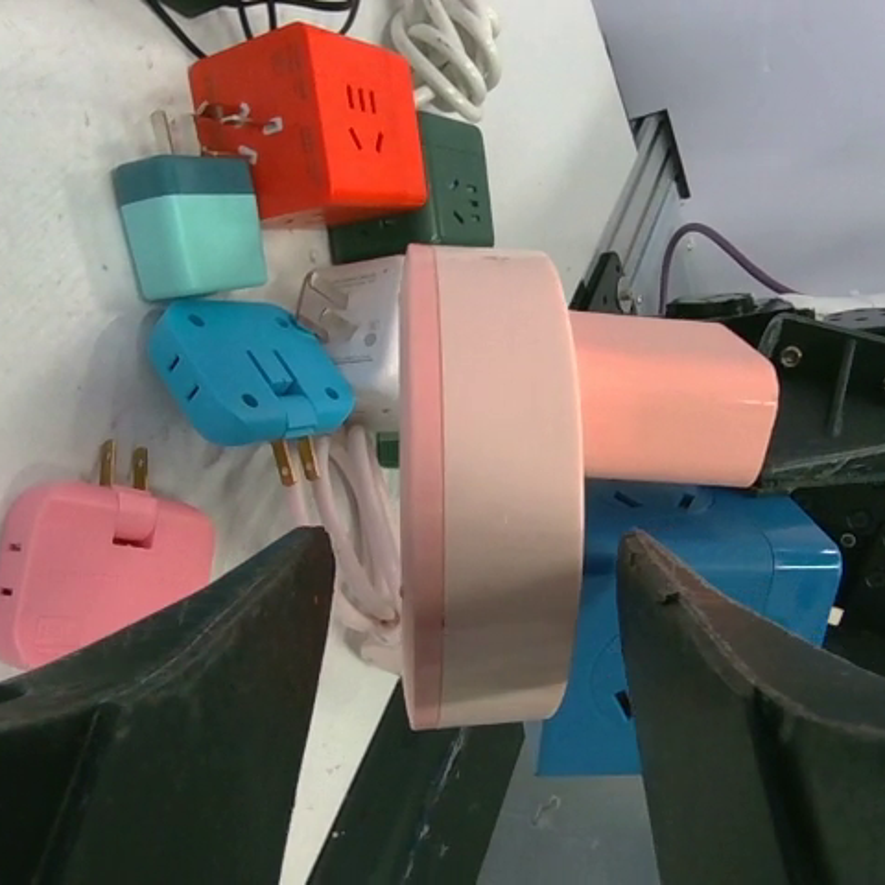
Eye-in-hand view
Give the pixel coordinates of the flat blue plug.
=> (247, 371)
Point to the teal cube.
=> (192, 224)
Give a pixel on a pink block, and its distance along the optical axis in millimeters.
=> (664, 397), 159 mm
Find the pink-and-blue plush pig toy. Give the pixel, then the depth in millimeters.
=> pink-and-blue plush pig toy not visible
